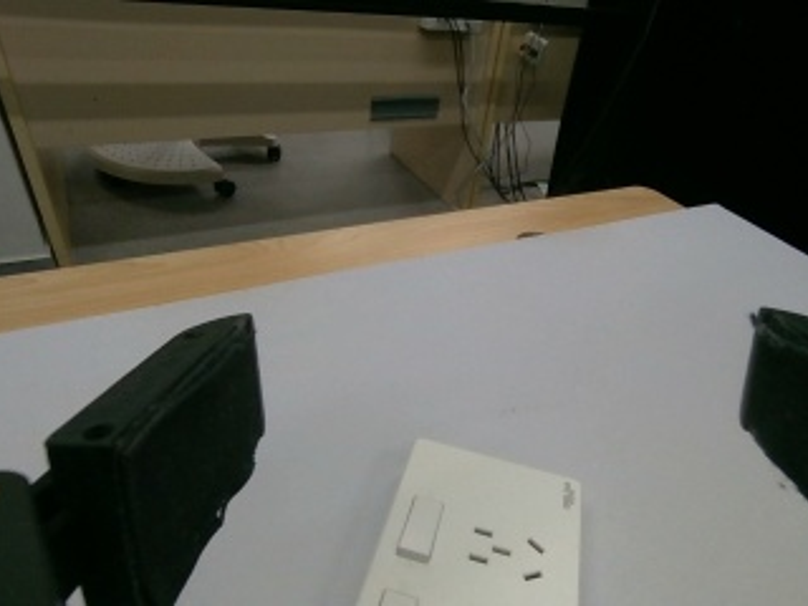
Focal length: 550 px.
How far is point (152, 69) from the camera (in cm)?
121.2
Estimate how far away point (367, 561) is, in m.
0.246
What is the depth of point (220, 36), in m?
1.237
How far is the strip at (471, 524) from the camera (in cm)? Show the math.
Real size: about 8.7 cm
Edge pixels: (387, 522), (578, 527)
Apparent size = sqrt((578 - 387)^2 + (527 - 522)^2) = 191 px
Distance = focal length * real size / apparent size = 550 * 8.7 / 191 = 25.1 cm
